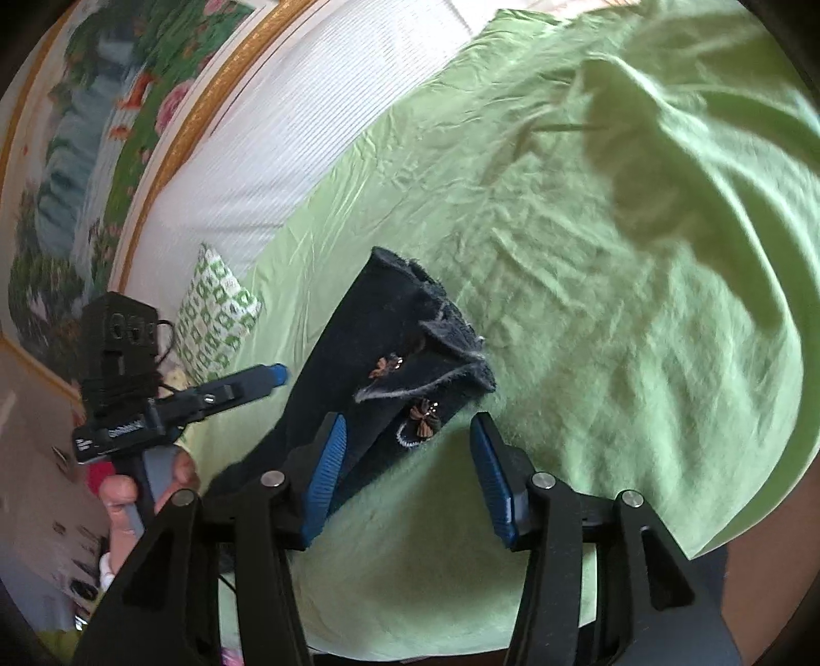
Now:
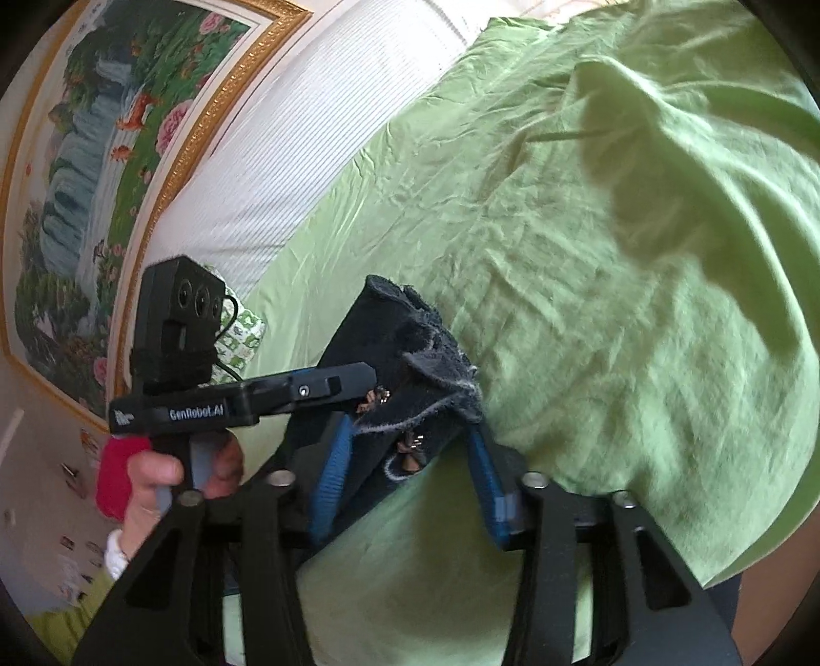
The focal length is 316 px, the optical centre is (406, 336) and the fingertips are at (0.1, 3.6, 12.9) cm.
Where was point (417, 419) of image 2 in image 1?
[431, 386]
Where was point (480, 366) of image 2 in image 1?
[487, 336]
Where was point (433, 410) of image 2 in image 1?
[447, 378]
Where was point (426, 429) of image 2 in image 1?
[440, 397]
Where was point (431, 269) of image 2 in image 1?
[437, 247]
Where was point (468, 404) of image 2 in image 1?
[481, 374]
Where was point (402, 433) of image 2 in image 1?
[416, 399]
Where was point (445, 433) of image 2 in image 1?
[455, 397]
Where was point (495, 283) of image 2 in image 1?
[501, 260]
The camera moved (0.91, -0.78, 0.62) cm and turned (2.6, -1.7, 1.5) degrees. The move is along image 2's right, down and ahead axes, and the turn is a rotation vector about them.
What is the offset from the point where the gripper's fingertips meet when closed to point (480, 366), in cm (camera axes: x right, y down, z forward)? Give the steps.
Same point in image 1: (487, 336)
Lens distortion: small
Corrected for the turn = (487, 336) rotated by (-2.6, 1.7, -1.5) degrees = (497, 348)
Parallax in y = 348 − 366 = -18 px
Pixels from centre = 348 − 336 = 12 px
Depth = (focal length × move down − pixels from centre × move ahead) / parallax = (316 × (-0.78) − 12 × 0.62) / (-18) = (-246.48 − 7.44) / (-18) = -253.92 / (-18) = 14.1 cm
Right of the camera = (x − centre x) × depth / focal length = (480 − 406) × 14.1 / 316 = 3.3 cm
Down from the camera = (y − centre y) × depth / focal length = (366 − 336) × 14.1 / 316 = 1.3 cm
Offset = (right, down, depth) − fingertips = (3.3, 1.3, 14.1) − (0.1, 3.6, 12.9) = (3.2, -2.3, 1.2) cm
Would closing now pinch that exact spot? no
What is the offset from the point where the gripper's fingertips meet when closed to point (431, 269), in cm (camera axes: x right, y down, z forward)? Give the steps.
Same point in image 1: (437, 247)
Lens distortion: small
Corrected for the turn = (437, 247) rotated by (-2.6, 1.7, -1.5) degrees = (444, 261)
Parallax in x = 444 − 431 = 13 px
Pixels from centre = 444 − 406 = 38 px
Depth = (focal length × move right − pixels from centre × move ahead) / parallax = (316 × 0.91 − 38 × 0.62) / 13 = (287.56 − 23.56) / 13 = 264 / 13 = 20.3 cm
Right of the camera = (x − centre x) × depth / focal length = (431 − 406) × 20.3 / 316 = 1.6 cm
Down from the camera = (y − centre y) × depth / focal length = (269 − 336) × 20.3 / 316 = -4.3 cm
Offset = (right, down, depth) − fingertips = (1.6, -4.3, 20.3) − (0.1, 3.6, 12.9) = (1.5, -7.9, 7.4) cm
Would closing now pinch that exact spot? no
